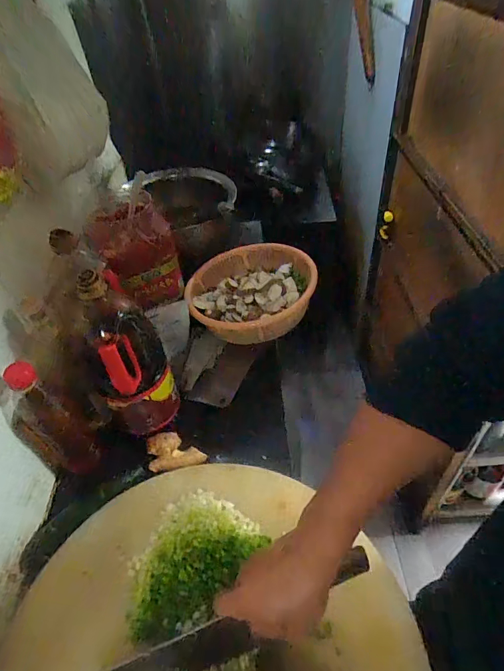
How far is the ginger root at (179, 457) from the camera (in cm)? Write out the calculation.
Edge pixels: (148, 467), (206, 455)
Physical size ≈ 9.2 cm
Apparent size = √((206 − 148)² + (467 − 455)²) = 59 px
Focal length ≈ 400 px
Depth = focal length × physical size ÷ apparent size = 400 × 9.2 ÷ 59 = 62.4 cm
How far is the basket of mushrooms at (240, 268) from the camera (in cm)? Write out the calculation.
Edge pixels: (184, 292), (314, 292)
Physical size ≈ 24.6 cm
Apparent size = 314 − 184 = 130 px
Depth = focal length × physical size ÷ apparent size = 400 × 24.6 ÷ 130 = 75.7 cm
